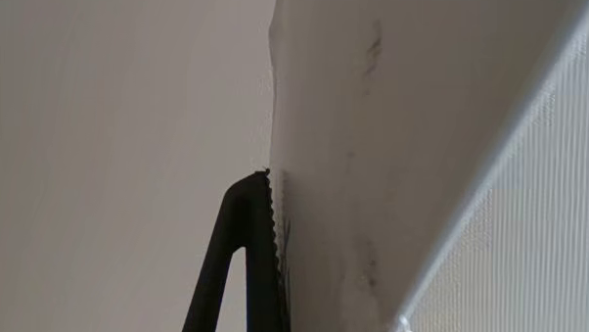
Question: I need the depth offset of the point at (142, 42) relative to the point at (474, 283), please.
Answer: About 104 mm

Question: I need the depth offset of the point at (104, 30) relative to the point at (241, 166), please.
Answer: About 57 mm

Question: I need the depth offset of the point at (56, 111) relative to the point at (247, 54), please.
Answer: About 121 mm

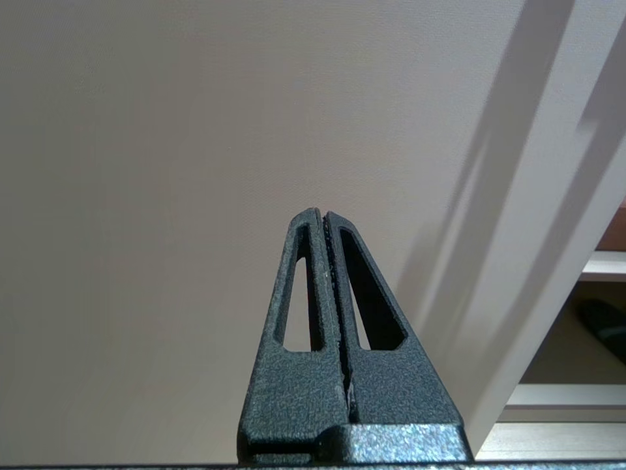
Question: I need the depth offset of the point at (481, 313) relative to the point at (595, 160), please.
Answer: About 114 mm

Question: I need the depth offset of the point at (420, 281) relative to the point at (413, 171), please.
Answer: About 87 mm

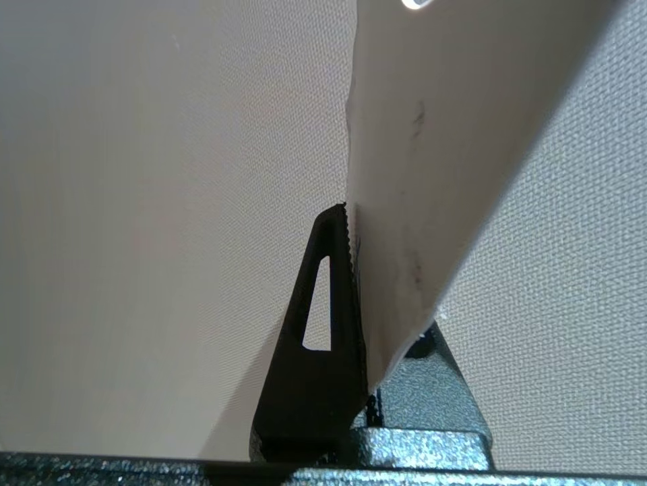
Question: I need the depth offset of the point at (249, 152) relative to the point at (630, 95), please.
Answer: About 88 mm

